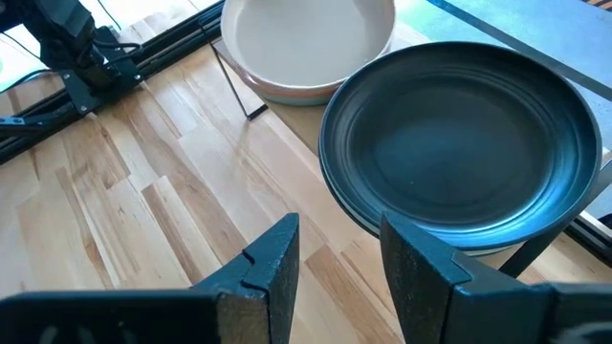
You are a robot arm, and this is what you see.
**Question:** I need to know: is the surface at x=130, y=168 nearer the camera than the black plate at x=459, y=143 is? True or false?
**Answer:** False.

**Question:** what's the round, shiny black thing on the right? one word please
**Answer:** plate

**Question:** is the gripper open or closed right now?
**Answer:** the gripper is open, with a gap between its two fingers.

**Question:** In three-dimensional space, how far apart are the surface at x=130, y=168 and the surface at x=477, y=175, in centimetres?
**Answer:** 50.1 cm

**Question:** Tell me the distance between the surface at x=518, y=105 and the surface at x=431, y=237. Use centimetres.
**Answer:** I'd say 22.4 cm.

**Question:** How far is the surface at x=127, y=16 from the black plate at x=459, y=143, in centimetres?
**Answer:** It comes to 77.6 cm.

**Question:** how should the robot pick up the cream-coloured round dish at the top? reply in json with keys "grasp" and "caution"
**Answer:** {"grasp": "pinch the raised rim with one finger inside and one outside", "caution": "grip gently, keep it level and avoid knocking the dark item beside it"}

